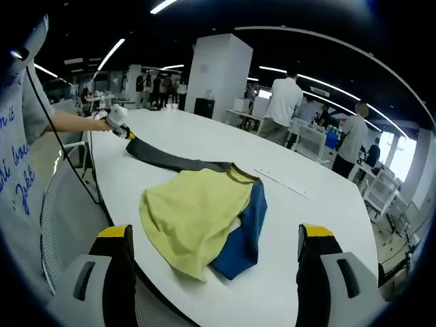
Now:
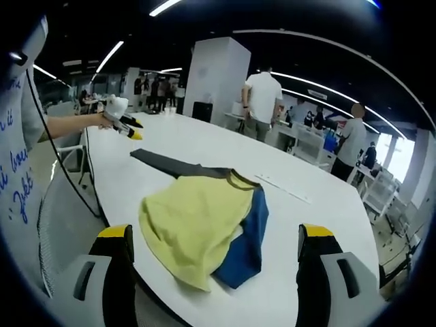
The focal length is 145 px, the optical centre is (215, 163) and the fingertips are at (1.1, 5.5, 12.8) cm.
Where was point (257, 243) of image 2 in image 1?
[255, 236]
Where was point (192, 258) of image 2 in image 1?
[189, 248]
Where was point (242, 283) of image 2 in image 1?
[238, 275]
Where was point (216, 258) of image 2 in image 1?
[213, 249]
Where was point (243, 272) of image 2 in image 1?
[239, 263]
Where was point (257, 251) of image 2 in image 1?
[254, 243]
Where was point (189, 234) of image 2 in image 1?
[187, 225]
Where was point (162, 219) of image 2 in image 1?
[162, 210]
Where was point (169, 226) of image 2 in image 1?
[168, 218]
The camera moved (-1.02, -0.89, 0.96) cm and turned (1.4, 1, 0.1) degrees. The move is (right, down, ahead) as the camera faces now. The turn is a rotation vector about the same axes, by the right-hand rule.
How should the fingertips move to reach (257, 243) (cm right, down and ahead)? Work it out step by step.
Match in image 1: (255, 236)
Lens distortion: too large to triangulate
Depth by eye ≈ 28.1 cm
Right of the camera ≈ 9.5 cm
Down from the camera ≈ 18.0 cm
Offset = (right, down, depth) - fingertips = (9.5, 18.0, 28.1) - (1.1, 5.5, 12.8) = (8.4, 12.5, 15.3) cm
Would closing now pinch that exact spot? no
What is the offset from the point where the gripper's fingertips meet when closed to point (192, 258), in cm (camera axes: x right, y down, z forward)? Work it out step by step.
Match in image 1: (189, 248)
Lens distortion: too large to triangulate
Depth by eye ≈ 23.7 cm
Right of the camera ≈ -4.6 cm
Down from the camera ≈ 18.6 cm
Offset = (right, down, depth) - fingertips = (-4.6, 18.6, 23.7) - (1.1, 5.5, 12.8) = (-5.7, 13.1, 10.9) cm
Would closing now pinch that exact spot? no
